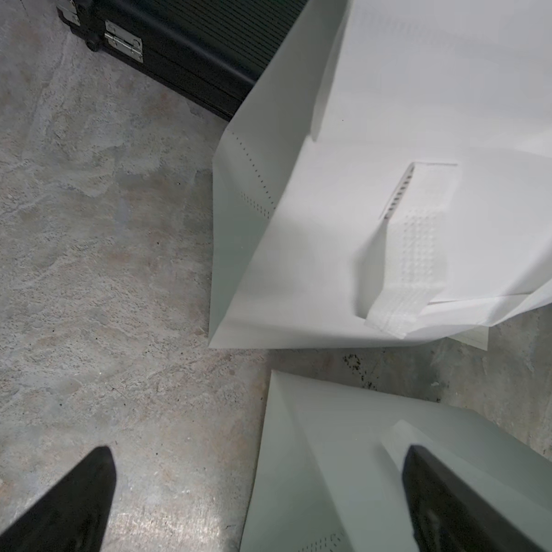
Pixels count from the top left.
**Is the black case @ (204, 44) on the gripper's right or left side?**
left

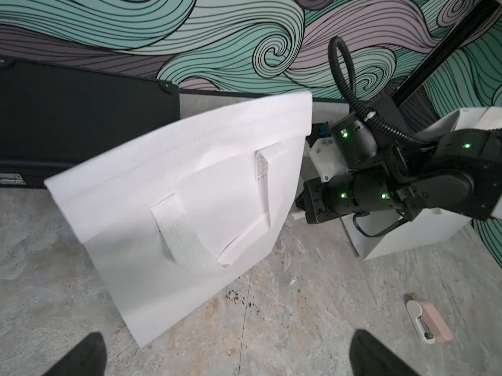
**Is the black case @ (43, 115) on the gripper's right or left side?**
left

